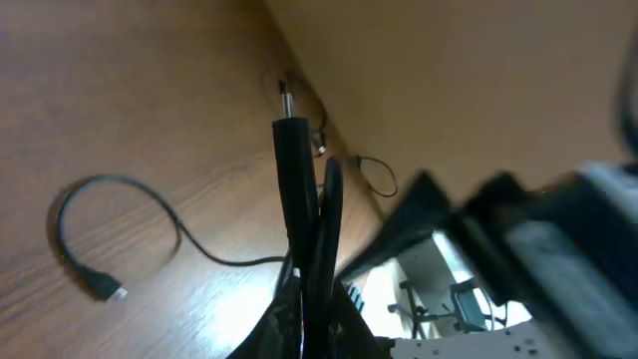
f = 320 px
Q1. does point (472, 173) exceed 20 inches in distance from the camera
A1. Yep

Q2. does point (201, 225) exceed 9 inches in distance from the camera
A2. Yep

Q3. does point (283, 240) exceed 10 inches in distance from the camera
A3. Yep

